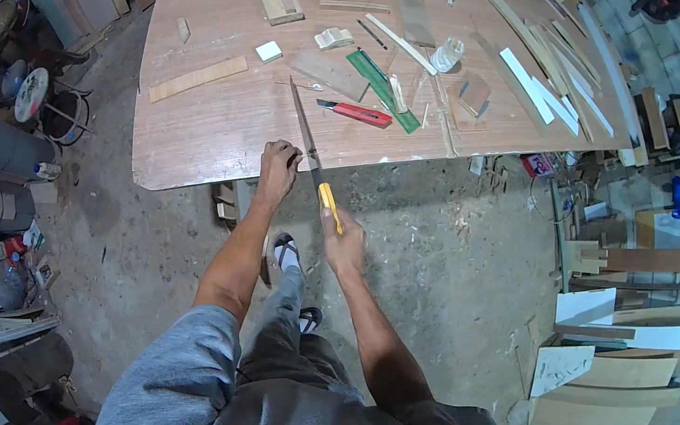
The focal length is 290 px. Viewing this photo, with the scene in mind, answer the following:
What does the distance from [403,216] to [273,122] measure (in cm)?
99.6

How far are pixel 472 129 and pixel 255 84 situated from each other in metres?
0.572

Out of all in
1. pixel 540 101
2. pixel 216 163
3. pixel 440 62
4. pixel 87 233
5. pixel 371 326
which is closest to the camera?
pixel 371 326

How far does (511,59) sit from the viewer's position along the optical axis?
0.728m

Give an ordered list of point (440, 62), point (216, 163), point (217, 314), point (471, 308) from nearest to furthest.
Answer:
point (217, 314) < point (216, 163) < point (440, 62) < point (471, 308)

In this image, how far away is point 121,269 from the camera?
1.174m

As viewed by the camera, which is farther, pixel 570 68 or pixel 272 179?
pixel 570 68

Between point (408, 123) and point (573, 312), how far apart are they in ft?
7.545

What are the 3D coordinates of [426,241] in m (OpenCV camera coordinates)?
(0.454, 0.155, 1.463)

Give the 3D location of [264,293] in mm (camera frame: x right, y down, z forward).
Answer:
(-349, 379, 1274)

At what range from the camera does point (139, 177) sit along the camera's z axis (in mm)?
553

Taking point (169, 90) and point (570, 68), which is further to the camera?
point (570, 68)

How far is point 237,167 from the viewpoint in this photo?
1.948ft

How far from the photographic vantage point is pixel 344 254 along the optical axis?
1.552 feet

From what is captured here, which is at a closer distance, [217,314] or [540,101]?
[217,314]

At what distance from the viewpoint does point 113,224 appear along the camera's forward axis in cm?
115.8

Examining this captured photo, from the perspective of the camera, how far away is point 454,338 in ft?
4.879

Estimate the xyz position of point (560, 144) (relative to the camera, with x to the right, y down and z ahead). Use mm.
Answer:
(790, -225, 783)

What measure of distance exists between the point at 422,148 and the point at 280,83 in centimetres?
37.7

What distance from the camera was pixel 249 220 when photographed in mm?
475

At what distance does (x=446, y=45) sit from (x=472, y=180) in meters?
1.082

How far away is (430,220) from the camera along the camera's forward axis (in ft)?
4.860

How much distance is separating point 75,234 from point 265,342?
4.488 ft
